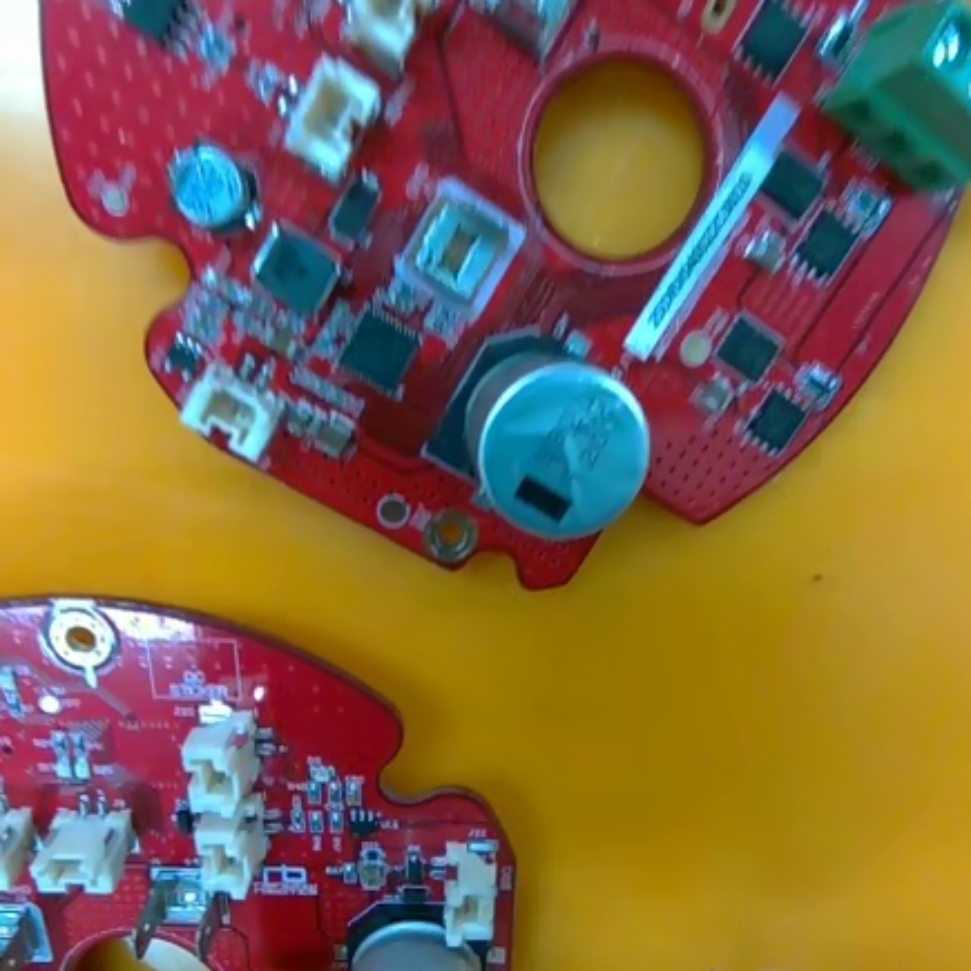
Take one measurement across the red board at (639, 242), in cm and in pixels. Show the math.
True size ≈ 8.0 cm
Endpoints: (175, 242), (940, 242)
Size in the image = 940 - 175 = 765 px
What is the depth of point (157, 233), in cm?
8.2
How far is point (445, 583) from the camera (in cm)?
10.5
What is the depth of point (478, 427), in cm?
8.1
